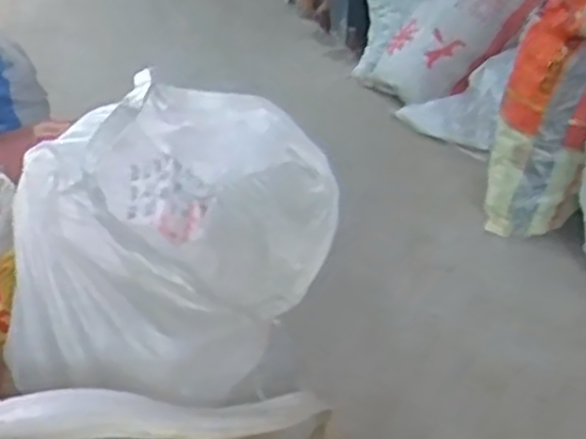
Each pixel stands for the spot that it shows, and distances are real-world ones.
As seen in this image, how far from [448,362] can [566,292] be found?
1.145 feet

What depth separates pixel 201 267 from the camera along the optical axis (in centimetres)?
87.4

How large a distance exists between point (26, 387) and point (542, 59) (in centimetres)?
107.2

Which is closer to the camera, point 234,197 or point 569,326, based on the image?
point 234,197

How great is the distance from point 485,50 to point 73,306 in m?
1.457

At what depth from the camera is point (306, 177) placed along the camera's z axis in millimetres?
945

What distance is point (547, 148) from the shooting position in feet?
5.039

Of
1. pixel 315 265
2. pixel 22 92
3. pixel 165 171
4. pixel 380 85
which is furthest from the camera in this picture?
pixel 380 85

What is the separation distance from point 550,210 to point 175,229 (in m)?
0.875

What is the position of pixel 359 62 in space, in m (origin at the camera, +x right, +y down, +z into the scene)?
(0.186, -0.444, 2.261)

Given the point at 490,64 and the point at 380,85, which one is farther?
the point at 380,85

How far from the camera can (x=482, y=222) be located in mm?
1603

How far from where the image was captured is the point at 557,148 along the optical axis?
1.538 meters

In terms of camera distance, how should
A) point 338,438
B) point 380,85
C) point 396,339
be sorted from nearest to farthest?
point 338,438, point 396,339, point 380,85

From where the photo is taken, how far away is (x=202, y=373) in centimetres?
85.3

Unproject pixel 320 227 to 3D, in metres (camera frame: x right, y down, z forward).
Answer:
(0.032, 0.009, 0.920)

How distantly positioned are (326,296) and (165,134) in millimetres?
535

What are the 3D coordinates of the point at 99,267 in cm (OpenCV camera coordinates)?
(-21.0, 5.3, 86.6)

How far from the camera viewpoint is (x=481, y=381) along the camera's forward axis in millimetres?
1252

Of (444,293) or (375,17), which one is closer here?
(444,293)

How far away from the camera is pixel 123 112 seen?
78.3 cm

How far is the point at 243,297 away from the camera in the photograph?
2.889 feet

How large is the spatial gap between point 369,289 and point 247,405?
0.655 m
